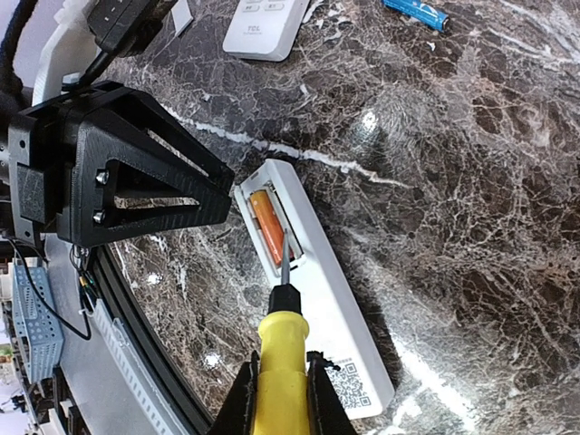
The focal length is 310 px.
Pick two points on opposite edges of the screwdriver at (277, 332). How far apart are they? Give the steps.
Physical span ≈ 1.8 cm
Edge pixels: (258, 332), (308, 332)
Span in pixels = 308 - 258 = 50 px
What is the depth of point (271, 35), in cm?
17.7
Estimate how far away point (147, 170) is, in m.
0.124
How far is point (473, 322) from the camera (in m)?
0.123
